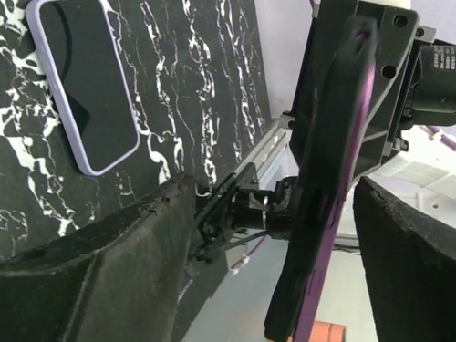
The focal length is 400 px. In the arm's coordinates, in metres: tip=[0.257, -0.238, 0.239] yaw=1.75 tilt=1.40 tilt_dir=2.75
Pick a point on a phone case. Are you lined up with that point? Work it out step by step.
Phone case: pixel (34, 6)
Going straight down, the gripper lands: left of the image
Gap right in the image ≈ 0.068 m
Gap up in the image ≈ 0.124 m
Image right, in the arm's axes = (cos(yaw), sin(yaw)) = (cos(1.75), sin(1.75)) = (-0.178, 0.984)
Image up, in the arm's axes = (-sin(yaw), cos(yaw)) = (-0.984, -0.178)
Move = gap right * image right + gap up * image up = 0.068 * (-0.178, 0.984) + 0.124 * (-0.984, -0.178) = (-0.134, 0.045) m
Goal = tip + move = (0.257, -0.238) + (-0.134, 0.045) = (0.123, -0.193) m
Distance to move = sqrt((-0.134)^2 + 0.045^2) = 0.141 m
Lined up (within 0.02 m)? 0.141 >= 0.02, so no
